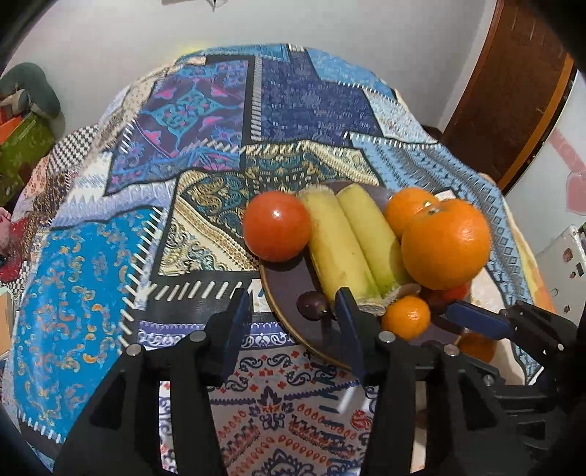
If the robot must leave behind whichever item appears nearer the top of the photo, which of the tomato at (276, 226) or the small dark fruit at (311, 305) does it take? the small dark fruit
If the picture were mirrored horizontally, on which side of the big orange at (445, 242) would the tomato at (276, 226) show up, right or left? right
